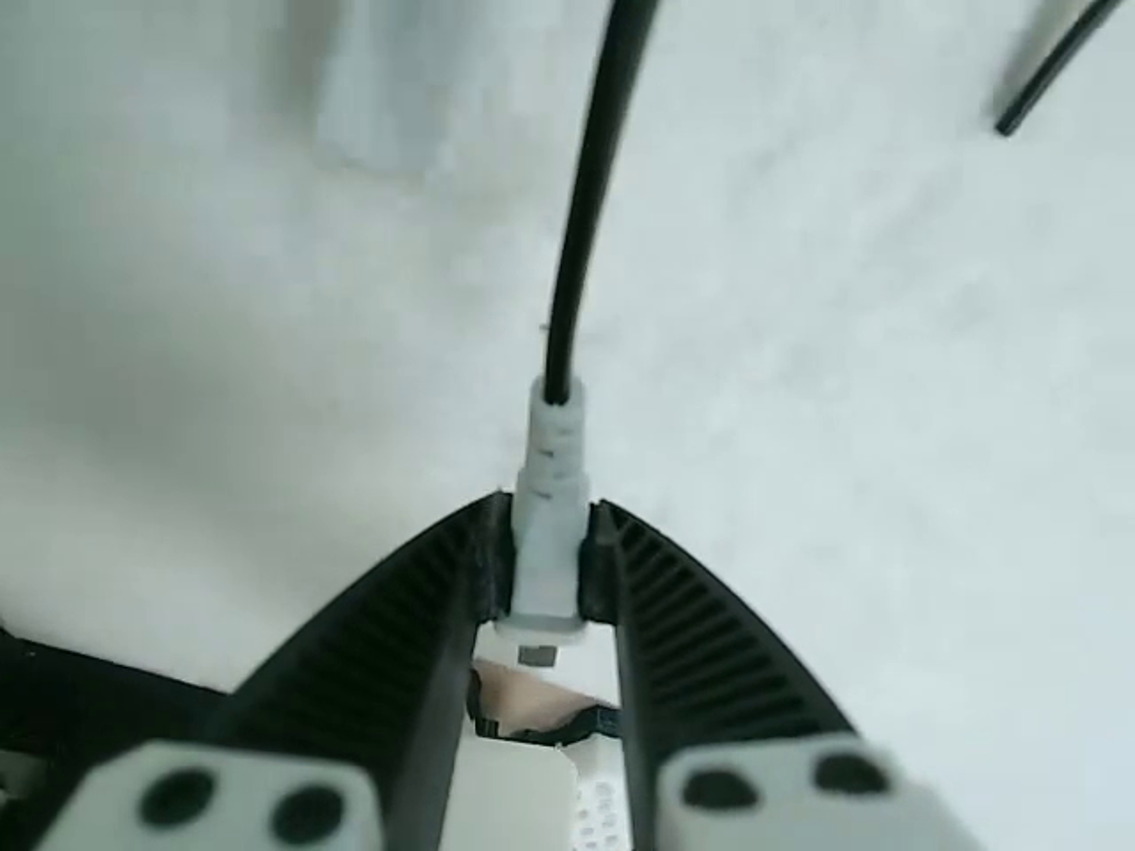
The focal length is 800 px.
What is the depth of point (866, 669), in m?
0.23
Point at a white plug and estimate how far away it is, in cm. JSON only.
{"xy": [550, 504], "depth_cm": 12.5}
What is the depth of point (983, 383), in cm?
17.2
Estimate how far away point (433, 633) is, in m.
0.10
